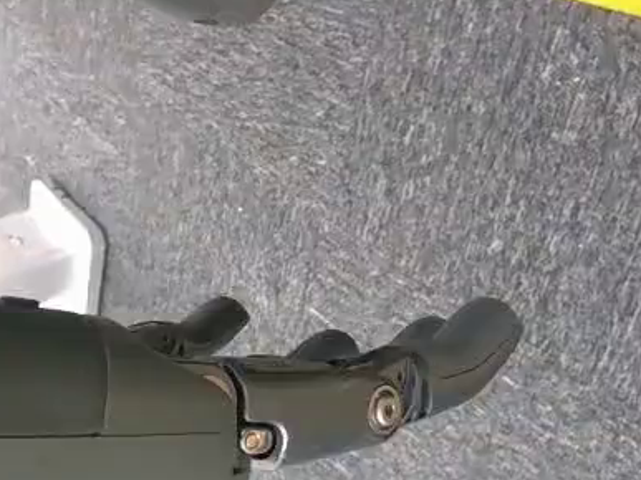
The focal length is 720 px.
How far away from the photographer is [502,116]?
705mm

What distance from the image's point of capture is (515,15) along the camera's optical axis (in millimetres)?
678

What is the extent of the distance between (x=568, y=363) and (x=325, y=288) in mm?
341

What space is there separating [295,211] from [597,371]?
43.8cm

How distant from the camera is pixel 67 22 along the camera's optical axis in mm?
1350

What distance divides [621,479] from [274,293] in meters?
0.513

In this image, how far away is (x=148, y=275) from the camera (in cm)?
126.5

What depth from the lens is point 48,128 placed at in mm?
1468

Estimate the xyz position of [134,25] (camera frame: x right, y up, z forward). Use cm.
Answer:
(-30.4, 35.1, 118.0)

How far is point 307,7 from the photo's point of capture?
0.881 metres

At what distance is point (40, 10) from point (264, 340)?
0.858 meters

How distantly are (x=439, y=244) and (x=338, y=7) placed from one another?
0.992 feet

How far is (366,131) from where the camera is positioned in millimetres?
837

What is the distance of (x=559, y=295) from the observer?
687 millimetres

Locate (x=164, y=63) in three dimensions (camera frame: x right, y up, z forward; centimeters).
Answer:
(-24.4, 27.5, 112.8)

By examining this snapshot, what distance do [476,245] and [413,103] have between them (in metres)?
0.169

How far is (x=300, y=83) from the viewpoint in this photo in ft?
2.987

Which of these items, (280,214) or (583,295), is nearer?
(583,295)

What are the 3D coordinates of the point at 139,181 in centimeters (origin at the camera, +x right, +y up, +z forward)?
(-31.1, 10.1, 123.6)

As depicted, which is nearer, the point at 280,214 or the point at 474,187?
the point at 474,187
